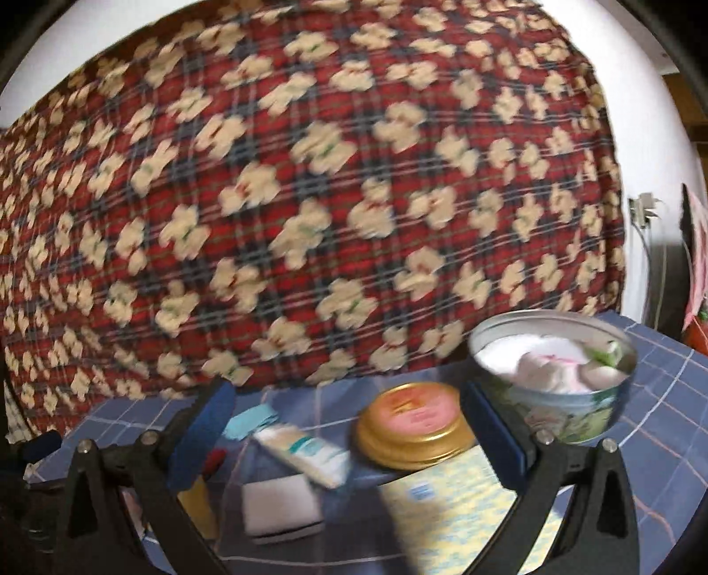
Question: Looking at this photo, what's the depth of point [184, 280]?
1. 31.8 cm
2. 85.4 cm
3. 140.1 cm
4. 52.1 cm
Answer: 1.

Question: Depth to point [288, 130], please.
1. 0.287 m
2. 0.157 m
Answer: 1.

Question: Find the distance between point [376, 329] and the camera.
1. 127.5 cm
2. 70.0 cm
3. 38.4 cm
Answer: 3.

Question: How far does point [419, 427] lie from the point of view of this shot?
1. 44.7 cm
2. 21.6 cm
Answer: 2.

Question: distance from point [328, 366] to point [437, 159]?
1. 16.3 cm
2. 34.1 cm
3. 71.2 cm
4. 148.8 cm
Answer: 2.

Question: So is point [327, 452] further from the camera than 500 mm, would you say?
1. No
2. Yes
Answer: 1.

